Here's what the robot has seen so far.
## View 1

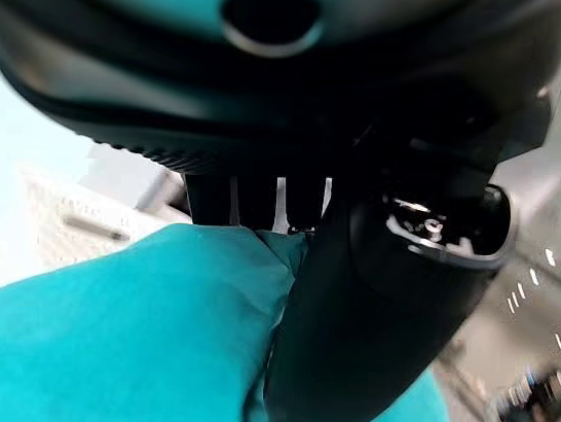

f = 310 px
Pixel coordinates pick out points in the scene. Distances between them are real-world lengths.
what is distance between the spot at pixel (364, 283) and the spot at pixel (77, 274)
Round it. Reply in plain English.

About 3 inches, straight-line.

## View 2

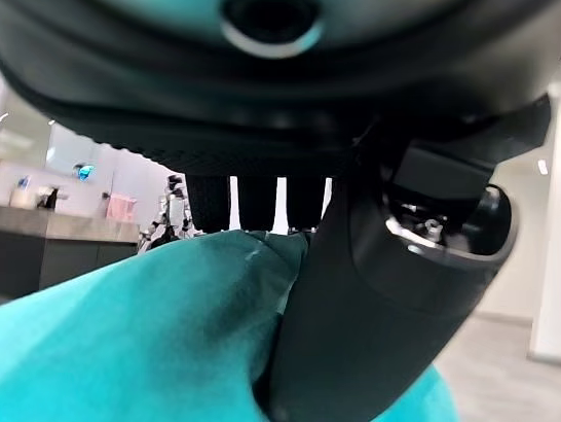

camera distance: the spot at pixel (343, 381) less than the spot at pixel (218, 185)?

Yes.

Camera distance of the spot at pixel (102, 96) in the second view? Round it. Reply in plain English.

Roughly 2 inches.

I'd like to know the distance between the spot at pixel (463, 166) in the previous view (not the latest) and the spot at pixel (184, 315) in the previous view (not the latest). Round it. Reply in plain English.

Around 3 inches, point to point.

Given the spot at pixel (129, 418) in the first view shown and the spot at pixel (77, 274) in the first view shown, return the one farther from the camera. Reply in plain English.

The spot at pixel (77, 274) in the first view shown, it's more distant.

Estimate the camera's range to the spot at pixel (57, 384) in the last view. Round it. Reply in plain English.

3 inches, roughly.

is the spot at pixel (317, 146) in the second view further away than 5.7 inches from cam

No.

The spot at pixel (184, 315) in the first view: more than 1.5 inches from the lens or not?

Yes.

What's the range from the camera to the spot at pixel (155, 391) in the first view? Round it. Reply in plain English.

Around 3 inches.

